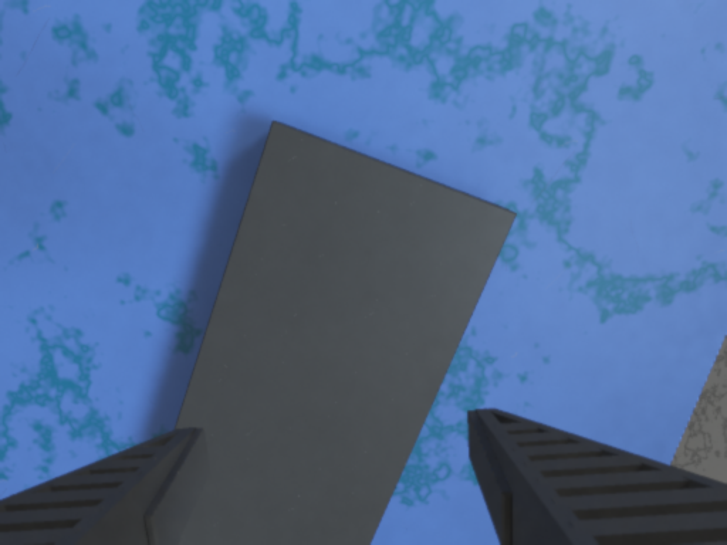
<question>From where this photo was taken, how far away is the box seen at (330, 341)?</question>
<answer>254 millimetres</answer>
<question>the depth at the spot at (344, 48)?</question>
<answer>248 millimetres</answer>
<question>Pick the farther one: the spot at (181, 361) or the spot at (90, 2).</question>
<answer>the spot at (181, 361)</answer>
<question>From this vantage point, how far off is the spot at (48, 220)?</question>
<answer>266 millimetres</answer>
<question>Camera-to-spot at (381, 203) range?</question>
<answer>238 millimetres</answer>
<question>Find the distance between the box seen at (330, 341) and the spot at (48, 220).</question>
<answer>153 millimetres</answer>
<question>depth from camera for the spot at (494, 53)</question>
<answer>249 millimetres</answer>
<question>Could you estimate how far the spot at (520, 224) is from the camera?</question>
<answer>269 millimetres</answer>
